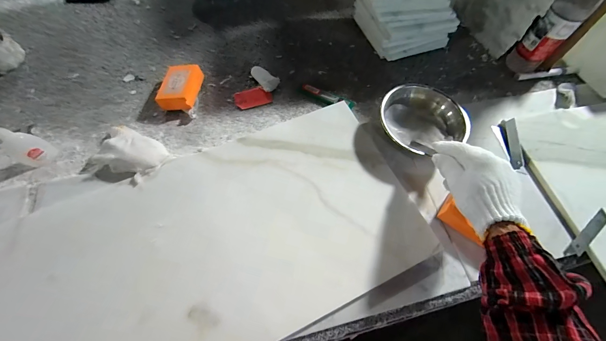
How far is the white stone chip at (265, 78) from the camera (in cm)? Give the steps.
Edges: (250, 70), (276, 87)
Real size across the view: about 6.4 cm
Apparent size = sqrt((276 - 250)^2 + (87 - 70)^2) = 31 px
Focal length: about 270 px
Depth = focal length * real size / apparent size = 270 * 6.4 / 31 = 55.7 cm
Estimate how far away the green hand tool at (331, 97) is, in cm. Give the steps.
Edges: (302, 88), (353, 108)
Real size across the view: about 10.7 cm
Apparent size = sqrt((353 - 302)^2 + (108 - 88)^2) = 55 px
Depth = focal length * real size / apparent size = 270 * 10.7 / 55 = 52.5 cm
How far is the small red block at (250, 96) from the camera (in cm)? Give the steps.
Edges: (234, 103), (271, 93)
Real size across the view: about 7.6 cm
Apparent size = sqrt((271 - 234)^2 + (103 - 93)^2) = 38 px
Depth = focal length * real size / apparent size = 270 * 7.6 / 38 = 54.0 cm
